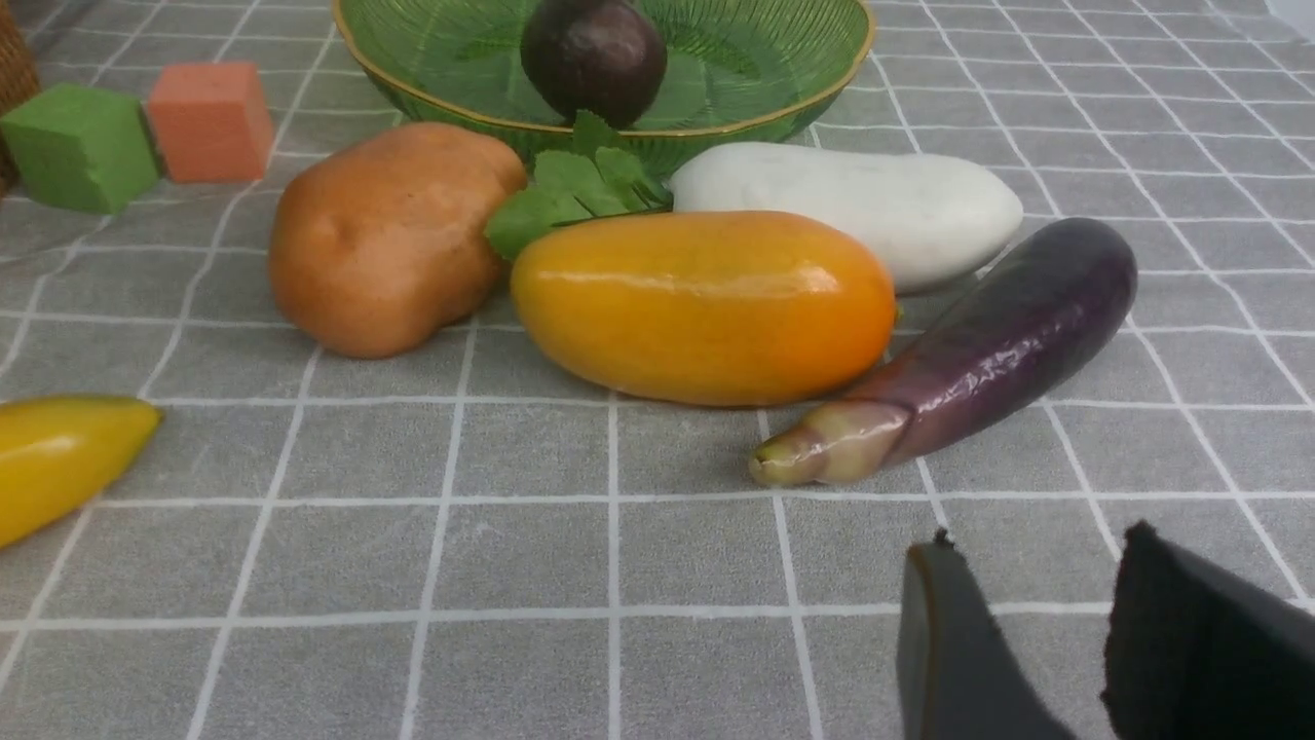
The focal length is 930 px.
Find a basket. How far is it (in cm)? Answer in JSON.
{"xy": [21, 85], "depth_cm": 38.2}
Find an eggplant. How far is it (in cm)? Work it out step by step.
Location: (1024, 330)
Edge pixels: (920, 335), (991, 426)
Apparent span = sqrt((991 - 920)^2 + (426 - 335)^2) = 115 px
True span: about 3.5 cm
Distance from the camera = focal length * true span / apparent span = 930 * 3.5 / 115 = 28.3 cm
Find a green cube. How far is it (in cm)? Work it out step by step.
Location: (79, 140)
Edge pixels: (55, 84), (113, 213)
Apparent span = sqrt((113 - 55)^2 + (213 - 84)^2) = 141 px
True span: about 5.6 cm
Distance from the camera = focal length * true span / apparent span = 930 * 5.6 / 141 = 36.9 cm
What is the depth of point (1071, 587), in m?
0.260
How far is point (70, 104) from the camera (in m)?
0.356
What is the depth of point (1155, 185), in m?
0.424
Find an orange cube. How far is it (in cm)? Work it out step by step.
Location: (208, 109)
Edge pixels: (207, 63), (212, 181)
Apparent span = sqrt((212 - 207)^2 + (181 - 63)^2) = 118 px
True span: about 4.7 cm
Distance from the camera = focal length * true span / apparent span = 930 * 4.7 / 118 = 37.0 cm
